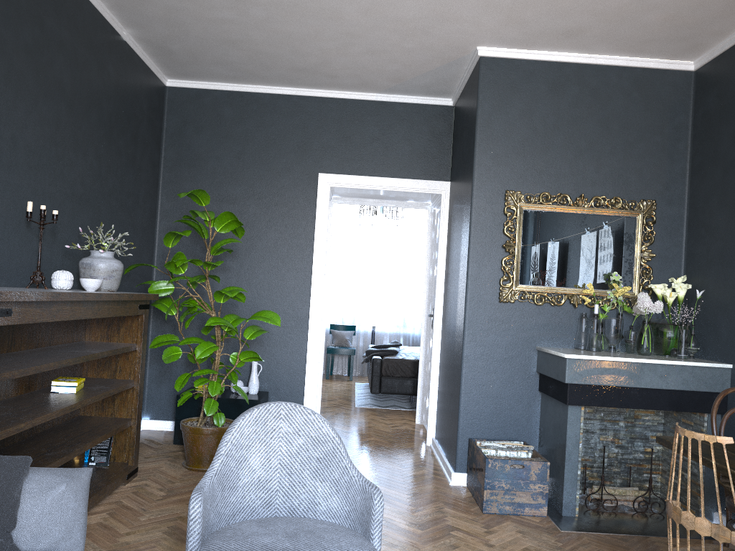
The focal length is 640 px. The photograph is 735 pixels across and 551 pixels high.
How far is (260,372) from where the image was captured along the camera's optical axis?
546cm

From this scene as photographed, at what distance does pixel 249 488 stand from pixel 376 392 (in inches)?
195

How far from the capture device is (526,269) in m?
4.36

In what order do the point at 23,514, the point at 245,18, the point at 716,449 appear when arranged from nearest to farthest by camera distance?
the point at 23,514 → the point at 716,449 → the point at 245,18

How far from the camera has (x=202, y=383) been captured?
13.9ft

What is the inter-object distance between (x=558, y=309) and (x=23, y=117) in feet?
11.2

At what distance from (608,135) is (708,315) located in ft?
4.50

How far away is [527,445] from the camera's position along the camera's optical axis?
4.20 metres

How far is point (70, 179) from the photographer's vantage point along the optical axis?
3808mm

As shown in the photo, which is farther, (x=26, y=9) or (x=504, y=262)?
(x=504, y=262)

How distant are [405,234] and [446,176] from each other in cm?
456

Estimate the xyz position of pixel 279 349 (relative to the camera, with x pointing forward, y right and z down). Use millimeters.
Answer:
(5468, -755, 551)

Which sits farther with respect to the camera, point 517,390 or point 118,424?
point 517,390

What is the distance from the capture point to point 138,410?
158 inches

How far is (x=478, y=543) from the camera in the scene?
328 centimetres

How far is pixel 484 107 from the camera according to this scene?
4.39 metres

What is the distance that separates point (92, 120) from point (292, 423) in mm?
2723

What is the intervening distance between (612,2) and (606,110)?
35.9 inches

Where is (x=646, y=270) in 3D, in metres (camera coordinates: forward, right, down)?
(4.35, 1.90, -0.10)

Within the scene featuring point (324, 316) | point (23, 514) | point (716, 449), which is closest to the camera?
point (23, 514)

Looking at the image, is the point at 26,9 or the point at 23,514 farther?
the point at 26,9

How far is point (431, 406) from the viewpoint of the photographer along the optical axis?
546cm

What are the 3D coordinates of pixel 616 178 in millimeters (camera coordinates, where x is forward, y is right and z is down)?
(4401, 1725, -743)
